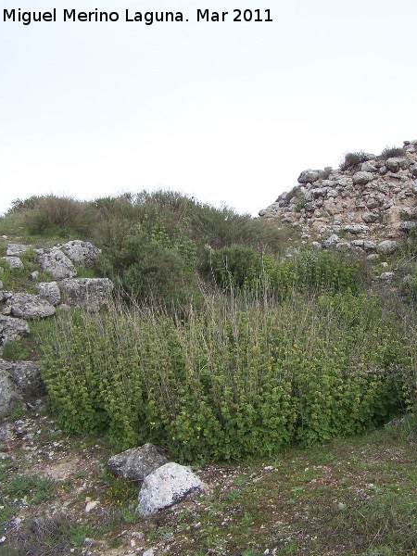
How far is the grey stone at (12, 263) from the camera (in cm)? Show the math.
Endpoints: (0, 260), (21, 260)
Real span: about 35.4 cm
Apparent span = 21 - 0 = 21 px
Focal length: about 540 px
Distance = focal length * real span / apparent span = 540 * 35.4 / 21 = 910.3 cm
